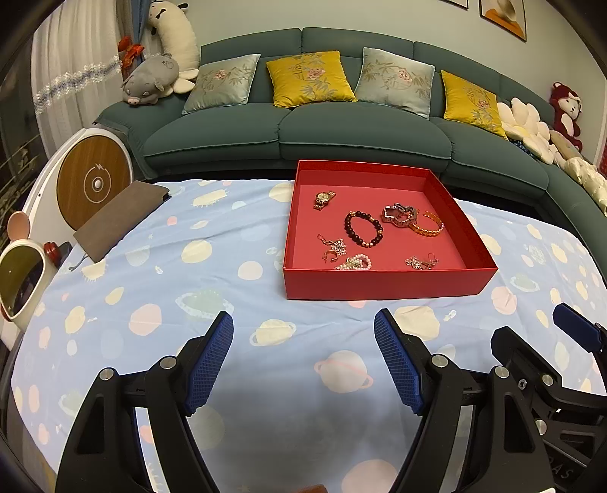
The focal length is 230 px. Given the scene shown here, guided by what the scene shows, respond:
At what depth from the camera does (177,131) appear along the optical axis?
0.856 m

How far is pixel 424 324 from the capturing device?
0.212m

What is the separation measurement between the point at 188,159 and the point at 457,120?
4.434 feet

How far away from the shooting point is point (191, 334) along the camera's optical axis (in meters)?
0.209

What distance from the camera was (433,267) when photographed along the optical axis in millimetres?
266

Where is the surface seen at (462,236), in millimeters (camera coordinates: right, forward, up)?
(218, 273, 25)

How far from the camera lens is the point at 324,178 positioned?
0.388m

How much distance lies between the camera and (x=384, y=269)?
0.267 meters

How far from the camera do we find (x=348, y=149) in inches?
31.54

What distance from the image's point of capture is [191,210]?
357 millimetres

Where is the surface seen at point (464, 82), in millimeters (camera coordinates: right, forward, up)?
(932, 848, 1009)

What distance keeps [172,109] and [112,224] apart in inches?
42.71

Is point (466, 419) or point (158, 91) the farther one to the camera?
point (158, 91)

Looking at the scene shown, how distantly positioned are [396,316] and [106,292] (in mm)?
369

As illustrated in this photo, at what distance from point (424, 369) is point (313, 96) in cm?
119.8

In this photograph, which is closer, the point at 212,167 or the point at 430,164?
the point at 430,164

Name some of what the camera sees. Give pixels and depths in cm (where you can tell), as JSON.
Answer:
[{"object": "orange bangle", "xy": [427, 224]}, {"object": "dark bead bracelet", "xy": [363, 228]}, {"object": "white mirror", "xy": [19, 283]}, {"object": "silver watch", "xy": [398, 215], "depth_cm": 32.0}, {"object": "shallow red box", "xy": [383, 283], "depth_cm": 21.5}, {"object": "brown notebook", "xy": [121, 218], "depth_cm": 33.6}]

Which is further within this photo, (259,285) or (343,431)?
(259,285)
